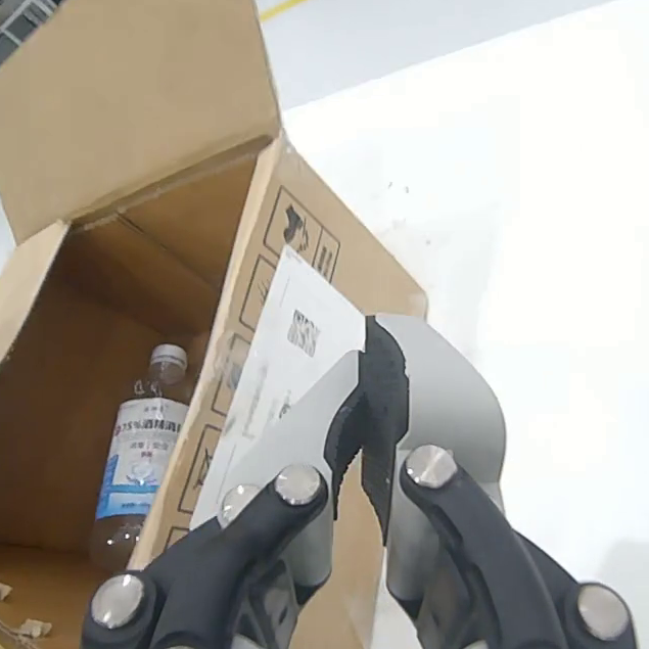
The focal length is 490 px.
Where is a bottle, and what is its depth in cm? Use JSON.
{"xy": [150, 419], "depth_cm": 36.5}
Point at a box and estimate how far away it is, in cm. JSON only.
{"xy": [182, 131], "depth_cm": 26.1}
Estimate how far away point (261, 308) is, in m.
0.210
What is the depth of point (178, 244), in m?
0.341
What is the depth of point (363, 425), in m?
0.115
